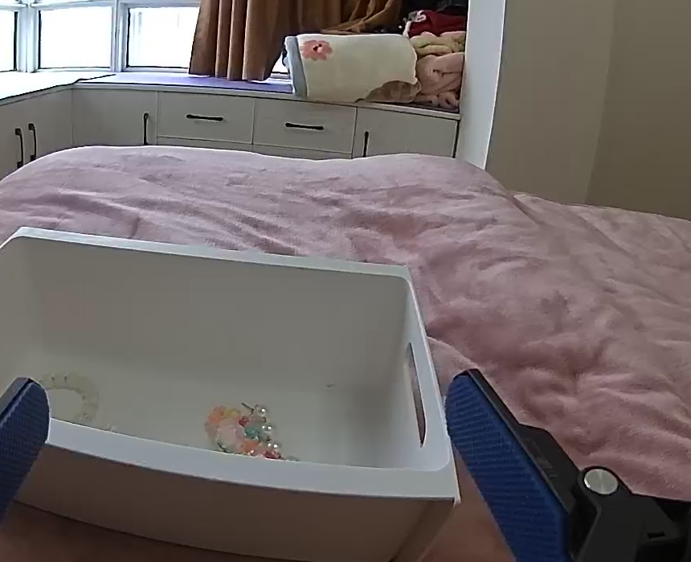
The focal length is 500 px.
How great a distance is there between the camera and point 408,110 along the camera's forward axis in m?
1.654

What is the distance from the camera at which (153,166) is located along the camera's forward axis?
71.0cm

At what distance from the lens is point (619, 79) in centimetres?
139.5

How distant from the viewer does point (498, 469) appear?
0.316 ft

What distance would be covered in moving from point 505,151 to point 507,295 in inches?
42.58

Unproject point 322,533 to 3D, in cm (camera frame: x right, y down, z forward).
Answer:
(-0.6, 12.4, 22.1)

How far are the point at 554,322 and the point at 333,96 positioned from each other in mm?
1372

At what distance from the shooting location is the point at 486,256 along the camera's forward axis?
511 mm

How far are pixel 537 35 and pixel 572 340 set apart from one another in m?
1.200

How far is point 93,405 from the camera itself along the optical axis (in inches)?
12.24

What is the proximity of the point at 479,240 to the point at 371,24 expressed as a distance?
63.11 inches

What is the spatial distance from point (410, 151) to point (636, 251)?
108.8 centimetres

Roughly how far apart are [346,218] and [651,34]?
1.494 meters

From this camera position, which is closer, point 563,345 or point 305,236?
point 563,345

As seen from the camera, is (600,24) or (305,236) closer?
(305,236)

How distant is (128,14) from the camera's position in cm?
196.7

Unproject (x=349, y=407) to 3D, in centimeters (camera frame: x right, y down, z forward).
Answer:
(0.5, 9.4, 36.1)

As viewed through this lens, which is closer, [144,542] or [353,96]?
[144,542]

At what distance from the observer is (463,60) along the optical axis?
161.9cm

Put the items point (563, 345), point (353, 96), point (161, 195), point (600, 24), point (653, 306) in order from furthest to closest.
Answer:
point (353, 96), point (600, 24), point (161, 195), point (653, 306), point (563, 345)

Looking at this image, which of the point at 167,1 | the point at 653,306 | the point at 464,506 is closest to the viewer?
the point at 464,506

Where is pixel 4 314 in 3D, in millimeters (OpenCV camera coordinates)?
(-241, 30, 293)

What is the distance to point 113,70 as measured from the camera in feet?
6.679
